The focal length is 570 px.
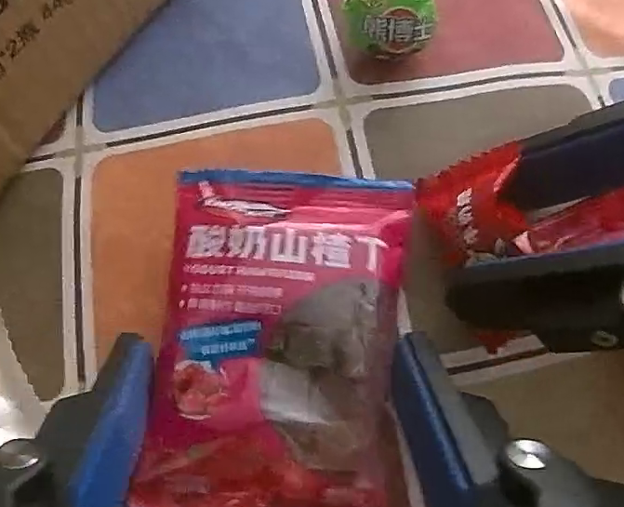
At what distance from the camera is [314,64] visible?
156 millimetres

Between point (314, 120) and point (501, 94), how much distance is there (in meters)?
0.053

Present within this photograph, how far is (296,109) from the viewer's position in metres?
0.152

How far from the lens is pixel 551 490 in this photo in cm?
7.2

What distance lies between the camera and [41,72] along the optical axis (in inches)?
5.25

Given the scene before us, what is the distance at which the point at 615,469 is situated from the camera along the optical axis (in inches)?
4.54

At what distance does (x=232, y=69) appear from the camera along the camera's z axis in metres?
0.158

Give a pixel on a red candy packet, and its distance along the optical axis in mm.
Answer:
(475, 201), 122 mm

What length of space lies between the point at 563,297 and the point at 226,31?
123 millimetres

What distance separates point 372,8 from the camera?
0.446 feet

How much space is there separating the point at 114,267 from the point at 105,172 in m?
0.028

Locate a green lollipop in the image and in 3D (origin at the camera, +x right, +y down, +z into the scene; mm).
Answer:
(386, 16), at (20, -60, 136)

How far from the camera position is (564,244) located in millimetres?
120

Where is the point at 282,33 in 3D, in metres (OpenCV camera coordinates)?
(-0.008, -0.065, 0.161)

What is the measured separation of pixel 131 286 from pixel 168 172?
32 mm

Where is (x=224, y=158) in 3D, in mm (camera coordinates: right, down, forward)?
(-23, -25, 148)

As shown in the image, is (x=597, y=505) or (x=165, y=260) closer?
(x=597, y=505)

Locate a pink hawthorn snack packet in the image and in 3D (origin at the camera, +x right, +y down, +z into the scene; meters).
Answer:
[284, 341], at (-0.005, 0.018, 0.113)

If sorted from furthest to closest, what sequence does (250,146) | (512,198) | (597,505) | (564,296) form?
1. (250,146)
2. (512,198)
3. (564,296)
4. (597,505)

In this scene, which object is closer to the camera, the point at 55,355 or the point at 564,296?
the point at 564,296
